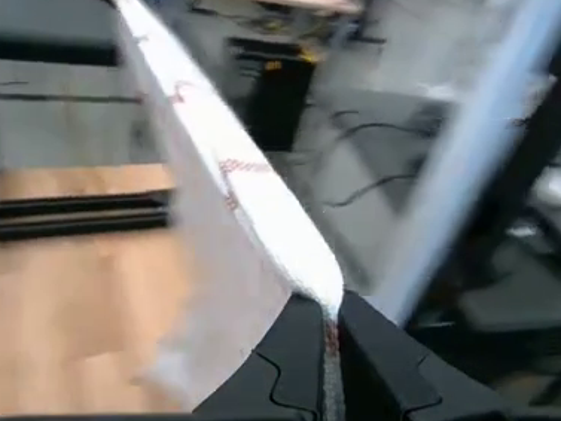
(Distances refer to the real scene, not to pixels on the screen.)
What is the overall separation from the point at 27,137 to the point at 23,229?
2093 mm

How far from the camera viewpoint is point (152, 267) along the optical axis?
741 millimetres

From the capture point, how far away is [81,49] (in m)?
0.936

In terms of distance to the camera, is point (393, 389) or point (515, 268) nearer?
point (393, 389)

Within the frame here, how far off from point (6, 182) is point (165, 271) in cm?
33.2

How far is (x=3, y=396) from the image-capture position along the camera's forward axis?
52.4 cm

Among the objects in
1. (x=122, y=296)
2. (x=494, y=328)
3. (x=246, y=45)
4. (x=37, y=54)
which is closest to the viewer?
(x=494, y=328)

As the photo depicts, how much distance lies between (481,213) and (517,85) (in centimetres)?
27.2

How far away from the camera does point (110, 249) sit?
0.752 metres

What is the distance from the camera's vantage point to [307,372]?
6.6 cm

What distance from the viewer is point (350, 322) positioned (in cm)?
8.5

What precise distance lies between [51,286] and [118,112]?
2.519 metres

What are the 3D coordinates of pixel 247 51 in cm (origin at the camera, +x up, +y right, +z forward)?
(89.0, -18.4, 274.5)

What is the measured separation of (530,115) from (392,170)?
0.292 meters

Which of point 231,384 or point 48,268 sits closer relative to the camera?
point 231,384

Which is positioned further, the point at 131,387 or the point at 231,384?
the point at 131,387

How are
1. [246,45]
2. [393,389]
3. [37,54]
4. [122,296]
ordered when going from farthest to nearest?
[246,45] → [37,54] → [122,296] → [393,389]

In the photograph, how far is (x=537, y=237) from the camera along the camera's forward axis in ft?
2.143

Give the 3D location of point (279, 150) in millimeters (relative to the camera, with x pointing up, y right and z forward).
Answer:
(371, -9, 3057)

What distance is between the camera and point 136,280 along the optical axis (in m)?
0.710

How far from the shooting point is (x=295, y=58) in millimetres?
2780

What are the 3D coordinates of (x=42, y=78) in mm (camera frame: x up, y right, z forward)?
(847, -1528, 3127)

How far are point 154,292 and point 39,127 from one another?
2.330 metres
